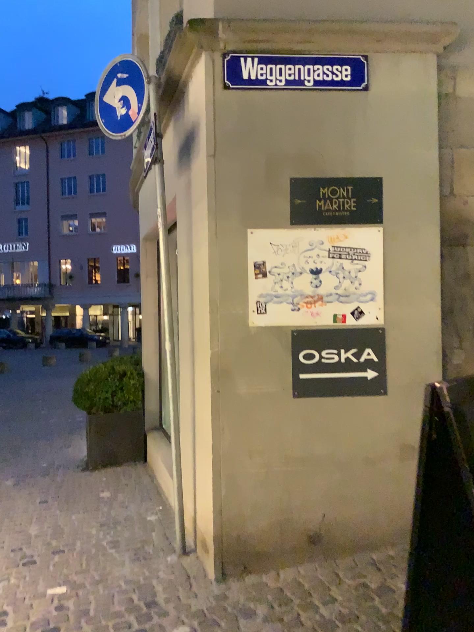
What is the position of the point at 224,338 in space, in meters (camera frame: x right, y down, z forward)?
(-0.07, 0.17, 3.03)

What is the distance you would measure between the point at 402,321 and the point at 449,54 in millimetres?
1689

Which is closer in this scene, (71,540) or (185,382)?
(185,382)

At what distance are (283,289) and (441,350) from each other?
1.01 metres

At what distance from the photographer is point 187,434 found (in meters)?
3.23

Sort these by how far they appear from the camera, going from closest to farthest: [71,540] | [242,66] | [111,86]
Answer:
[242,66], [111,86], [71,540]

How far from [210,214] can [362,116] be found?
42.5 inches

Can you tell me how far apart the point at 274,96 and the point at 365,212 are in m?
0.86

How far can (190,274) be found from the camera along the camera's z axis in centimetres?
307

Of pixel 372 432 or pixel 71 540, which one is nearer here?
pixel 372 432

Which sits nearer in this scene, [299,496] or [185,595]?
[185,595]

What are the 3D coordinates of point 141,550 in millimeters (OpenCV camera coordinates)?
(-638, 1618, 3508)

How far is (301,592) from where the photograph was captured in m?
2.69

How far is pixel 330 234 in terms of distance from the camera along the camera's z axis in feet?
10.0

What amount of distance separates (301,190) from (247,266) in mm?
551

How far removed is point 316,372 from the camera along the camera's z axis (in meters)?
3.05

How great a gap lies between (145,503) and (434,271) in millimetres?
3001

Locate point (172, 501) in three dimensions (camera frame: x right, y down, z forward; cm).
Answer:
(-43, 130, 355)

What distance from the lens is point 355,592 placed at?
104 inches

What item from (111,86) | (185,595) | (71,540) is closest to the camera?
(185,595)

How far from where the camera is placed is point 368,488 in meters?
3.08

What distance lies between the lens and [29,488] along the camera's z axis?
4.80 meters

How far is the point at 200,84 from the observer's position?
3.05 metres
